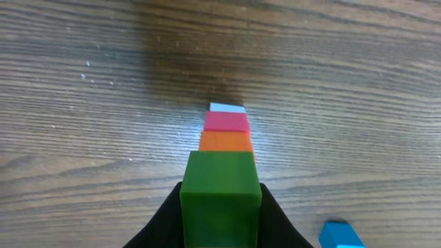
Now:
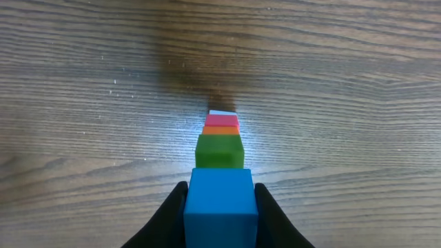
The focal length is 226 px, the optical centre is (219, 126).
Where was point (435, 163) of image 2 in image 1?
out of view
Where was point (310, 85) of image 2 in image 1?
[341, 75]
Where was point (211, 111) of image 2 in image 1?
[212, 105]
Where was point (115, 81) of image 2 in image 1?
[88, 63]
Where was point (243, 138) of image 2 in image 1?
[252, 139]
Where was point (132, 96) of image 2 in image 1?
[111, 82]
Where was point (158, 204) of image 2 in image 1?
[148, 208]
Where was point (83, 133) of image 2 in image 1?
[52, 127]
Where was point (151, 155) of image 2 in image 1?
[137, 155]
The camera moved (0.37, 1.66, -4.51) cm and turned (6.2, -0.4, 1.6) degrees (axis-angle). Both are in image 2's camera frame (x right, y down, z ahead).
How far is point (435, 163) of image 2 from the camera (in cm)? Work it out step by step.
In image 1: out of view, so can't triangulate
Depth ≈ 23.7 cm
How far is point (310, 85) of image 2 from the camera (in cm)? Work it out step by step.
In image 1: (341, 75)
Lens distortion: small
Without the rotation = (341, 75) rotated by (-6.2, 0.4, -1.6) degrees = (340, 97)
Disparity in x = 340 - 310 = 30 px
Pixels from centre = 340 - 219 = 121 px
Depth = (focal length × move right - pixels from centre × move ahead) / disparity = (226 × 0.37 - 121 × (-4.51)) / 30 = (83.62 - (-545.71)) / 30 = 629.33 / 30 = 21.0 cm
